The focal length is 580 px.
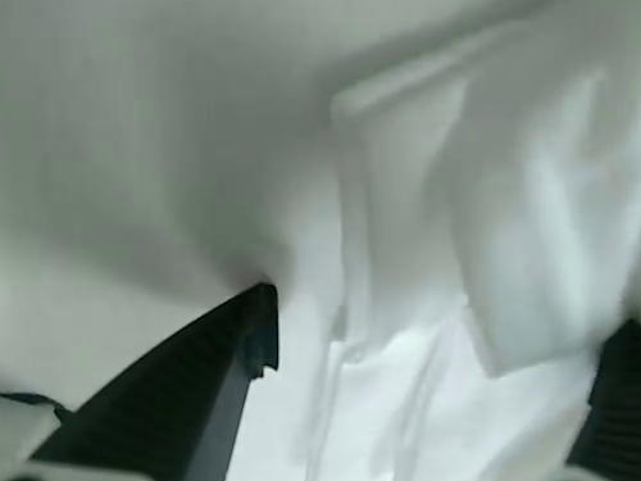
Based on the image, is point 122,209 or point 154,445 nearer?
point 154,445

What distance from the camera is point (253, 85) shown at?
0.091m

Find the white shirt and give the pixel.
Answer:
[528, 172]

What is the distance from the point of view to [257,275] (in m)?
0.116

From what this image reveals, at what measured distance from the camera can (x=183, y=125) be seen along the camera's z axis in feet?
0.317

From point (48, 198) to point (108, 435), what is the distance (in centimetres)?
4.7

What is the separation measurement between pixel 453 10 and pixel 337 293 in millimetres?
59

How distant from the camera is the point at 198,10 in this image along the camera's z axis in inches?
3.37

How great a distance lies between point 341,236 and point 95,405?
52 millimetres

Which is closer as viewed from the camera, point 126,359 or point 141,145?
point 141,145

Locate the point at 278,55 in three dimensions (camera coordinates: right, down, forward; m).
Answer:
(-0.006, -0.029, 0.088)

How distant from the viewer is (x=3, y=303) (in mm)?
123

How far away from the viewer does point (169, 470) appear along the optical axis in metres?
0.082

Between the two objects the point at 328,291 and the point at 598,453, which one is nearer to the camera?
the point at 598,453

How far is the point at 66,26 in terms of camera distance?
89 millimetres

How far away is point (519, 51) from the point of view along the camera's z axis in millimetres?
95

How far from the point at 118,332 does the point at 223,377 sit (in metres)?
0.037

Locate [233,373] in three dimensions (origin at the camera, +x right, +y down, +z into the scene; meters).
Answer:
(-0.016, 0.024, 0.106)
